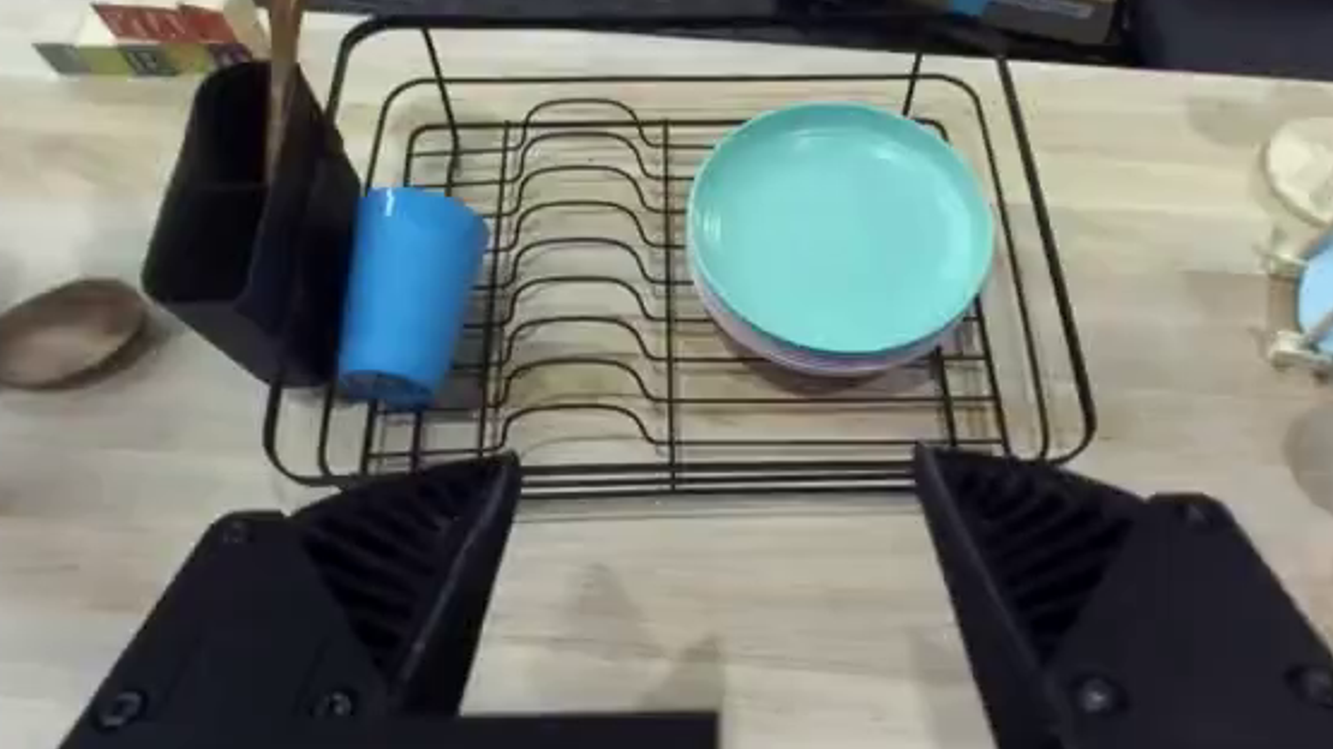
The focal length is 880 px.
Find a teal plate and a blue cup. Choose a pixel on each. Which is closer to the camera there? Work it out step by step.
Teal plate: at (841, 226), depth ≈ 52.4 cm
Blue cup: at (402, 291), depth ≈ 46.3 cm
Depths: 46.3 < 52.4
Closer: blue cup
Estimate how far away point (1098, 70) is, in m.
0.650
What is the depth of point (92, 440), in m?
0.513
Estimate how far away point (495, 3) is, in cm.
183.1
